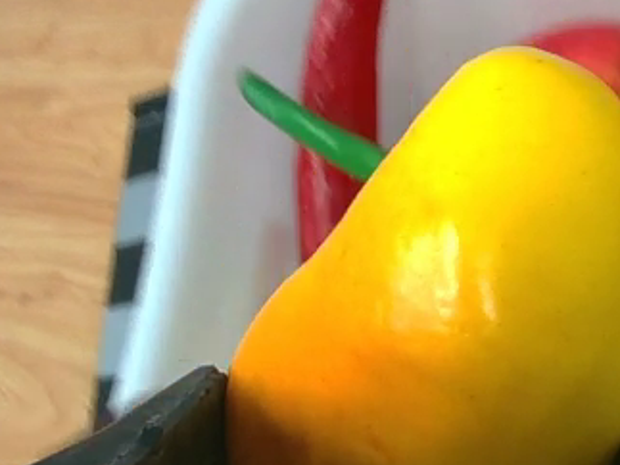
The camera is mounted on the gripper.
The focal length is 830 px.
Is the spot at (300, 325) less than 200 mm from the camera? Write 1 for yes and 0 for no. 1
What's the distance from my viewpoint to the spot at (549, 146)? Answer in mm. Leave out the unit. 98
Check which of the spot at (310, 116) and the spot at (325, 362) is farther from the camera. spot at (310, 116)
